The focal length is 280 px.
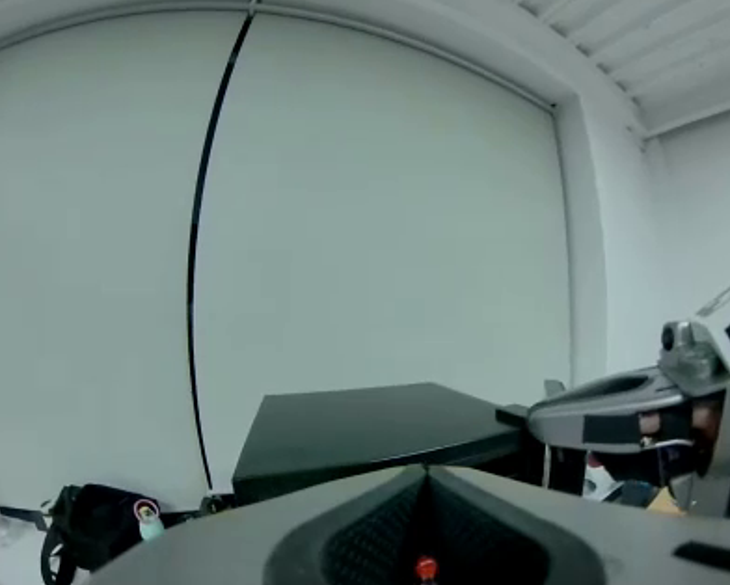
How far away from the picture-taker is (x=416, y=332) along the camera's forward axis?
1.04 metres

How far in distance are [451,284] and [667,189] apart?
217.0 centimetres

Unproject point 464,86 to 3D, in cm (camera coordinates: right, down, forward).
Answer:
(46.2, -108.6, 124.7)

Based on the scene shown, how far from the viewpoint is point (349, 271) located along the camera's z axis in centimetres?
100.0

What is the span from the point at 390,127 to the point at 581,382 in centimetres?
158.7

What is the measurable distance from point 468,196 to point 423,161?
248 mm

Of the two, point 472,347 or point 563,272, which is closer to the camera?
point 472,347

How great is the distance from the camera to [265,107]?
0.99 metres

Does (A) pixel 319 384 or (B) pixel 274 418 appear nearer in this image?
(B) pixel 274 418

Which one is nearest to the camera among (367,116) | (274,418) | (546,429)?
(546,429)

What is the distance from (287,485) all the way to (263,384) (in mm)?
723

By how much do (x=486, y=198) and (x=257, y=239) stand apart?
97.4 cm

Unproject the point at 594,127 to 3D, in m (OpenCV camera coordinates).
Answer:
(1.344, -1.085, 1.268)

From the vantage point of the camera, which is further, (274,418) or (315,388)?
(315,388)

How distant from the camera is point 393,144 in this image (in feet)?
3.61

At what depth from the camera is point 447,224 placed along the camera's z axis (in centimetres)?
112.3

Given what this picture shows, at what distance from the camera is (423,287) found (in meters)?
1.06

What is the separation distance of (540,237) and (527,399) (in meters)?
0.84

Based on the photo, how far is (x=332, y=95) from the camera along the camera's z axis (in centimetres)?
105.8

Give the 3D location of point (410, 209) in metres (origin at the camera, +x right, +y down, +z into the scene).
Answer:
(0.172, -0.329, 1.085)

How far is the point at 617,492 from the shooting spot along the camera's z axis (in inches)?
39.73

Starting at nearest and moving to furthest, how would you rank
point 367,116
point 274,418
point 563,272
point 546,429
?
point 546,429 → point 274,418 → point 367,116 → point 563,272

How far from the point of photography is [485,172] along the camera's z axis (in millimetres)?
1209
